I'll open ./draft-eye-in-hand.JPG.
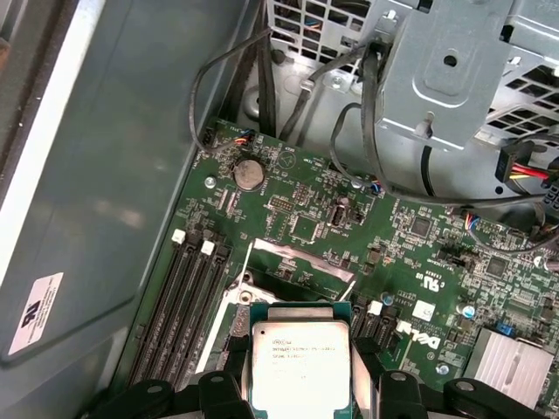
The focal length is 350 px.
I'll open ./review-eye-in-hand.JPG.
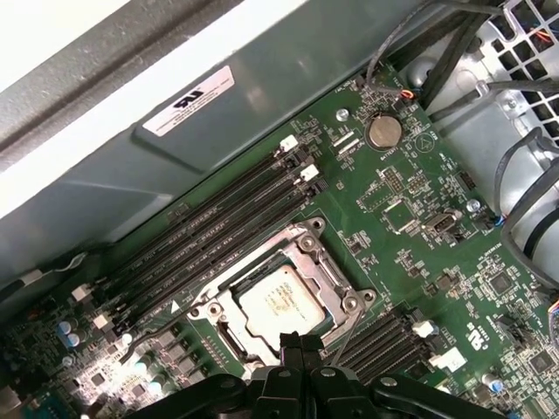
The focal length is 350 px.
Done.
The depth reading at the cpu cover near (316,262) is 8.4 in.
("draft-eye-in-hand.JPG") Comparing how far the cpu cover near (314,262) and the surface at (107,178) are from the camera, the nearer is the surface at (107,178).
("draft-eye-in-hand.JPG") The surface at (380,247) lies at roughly 9.3 in from the camera.
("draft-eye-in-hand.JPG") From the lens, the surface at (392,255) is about 9.3 in away.
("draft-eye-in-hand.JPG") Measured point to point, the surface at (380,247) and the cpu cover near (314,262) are 1.8 in apart.
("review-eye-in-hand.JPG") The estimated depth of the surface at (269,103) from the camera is 6.5 in.
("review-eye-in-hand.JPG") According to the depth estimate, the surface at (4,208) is 2.6 in from the camera.
